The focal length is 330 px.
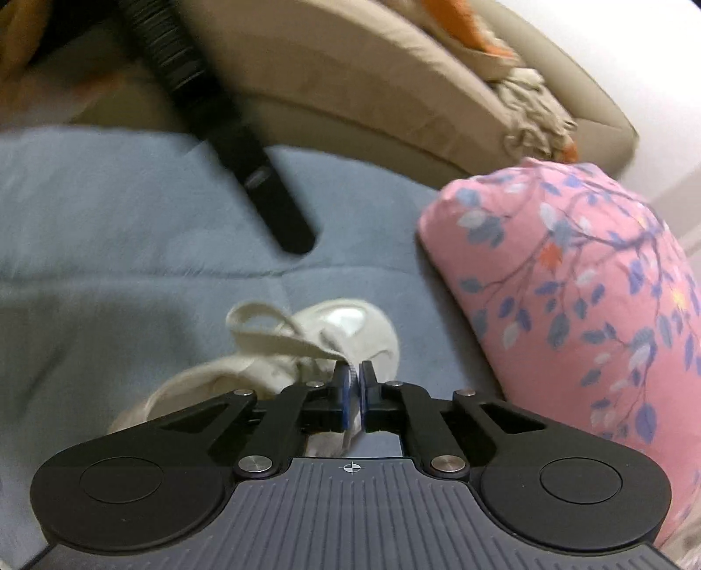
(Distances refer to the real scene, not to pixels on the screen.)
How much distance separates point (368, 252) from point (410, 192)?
18.4 cm

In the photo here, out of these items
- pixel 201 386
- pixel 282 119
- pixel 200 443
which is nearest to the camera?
pixel 200 443

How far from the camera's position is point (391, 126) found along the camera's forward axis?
808 mm

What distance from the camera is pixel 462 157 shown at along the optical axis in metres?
1.007

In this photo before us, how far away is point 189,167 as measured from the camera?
0.906 feet

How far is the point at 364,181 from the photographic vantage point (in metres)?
0.432

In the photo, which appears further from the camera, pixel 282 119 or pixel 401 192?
pixel 282 119

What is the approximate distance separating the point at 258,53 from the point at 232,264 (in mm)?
501

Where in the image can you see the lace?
[281, 340]

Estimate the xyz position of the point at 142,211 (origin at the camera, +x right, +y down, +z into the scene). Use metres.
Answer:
(-0.177, -0.068, 0.230)

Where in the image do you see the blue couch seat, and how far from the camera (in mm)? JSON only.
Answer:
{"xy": [132, 219], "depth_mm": 221}

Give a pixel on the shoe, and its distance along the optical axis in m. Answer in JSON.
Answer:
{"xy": [351, 325], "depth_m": 0.242}

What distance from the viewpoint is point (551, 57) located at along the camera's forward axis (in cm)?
134.7

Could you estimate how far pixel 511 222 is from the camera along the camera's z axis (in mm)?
331

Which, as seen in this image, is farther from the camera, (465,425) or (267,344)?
(267,344)

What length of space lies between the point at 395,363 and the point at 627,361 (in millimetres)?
258

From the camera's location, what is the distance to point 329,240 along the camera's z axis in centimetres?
34.5

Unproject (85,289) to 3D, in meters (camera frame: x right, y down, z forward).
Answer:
(-0.192, -0.002, 0.178)

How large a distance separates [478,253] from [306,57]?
0.528 m

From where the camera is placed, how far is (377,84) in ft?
2.169
